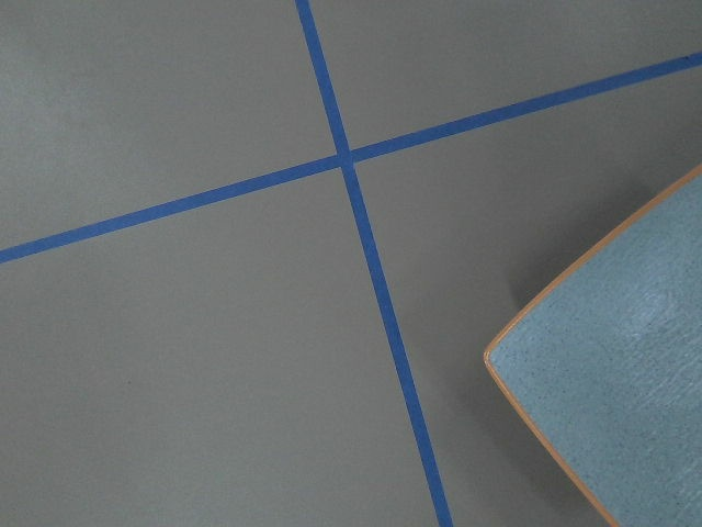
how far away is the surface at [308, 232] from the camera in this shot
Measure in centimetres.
About 39.2 cm
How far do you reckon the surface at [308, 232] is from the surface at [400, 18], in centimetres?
About 18.0 cm
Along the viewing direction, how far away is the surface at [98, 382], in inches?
About 15.7 in
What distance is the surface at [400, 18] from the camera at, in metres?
About 0.394 m
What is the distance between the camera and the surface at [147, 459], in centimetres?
About 39.4 cm
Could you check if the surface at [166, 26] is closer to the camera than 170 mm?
No
